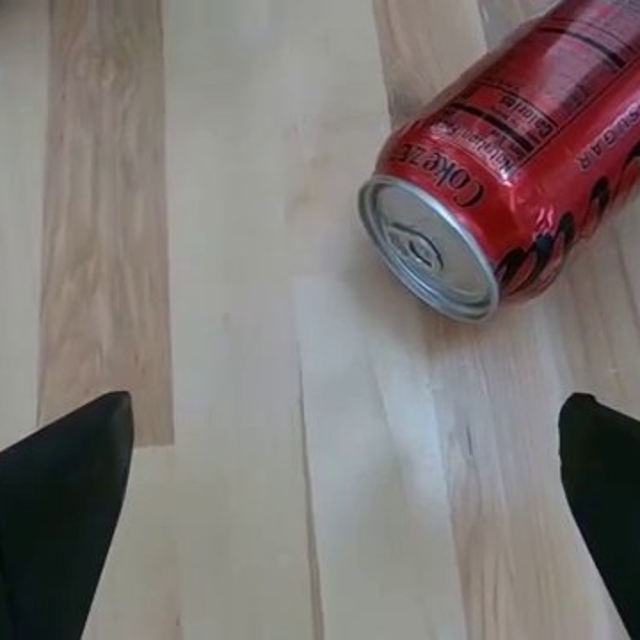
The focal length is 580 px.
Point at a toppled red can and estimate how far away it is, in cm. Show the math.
Location: (557, 152)
Opposite edges: (492, 52), (631, 191)
Apparent size = √((631 - 492)² + (191 - 52)²) = 197 px
Actual size ≈ 5.5 cm
Depth = focal length × actual size / apparent size = 580 × 5.5 / 197 = 16.2 cm
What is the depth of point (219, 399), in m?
0.193
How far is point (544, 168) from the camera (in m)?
0.147
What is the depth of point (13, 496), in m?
0.066
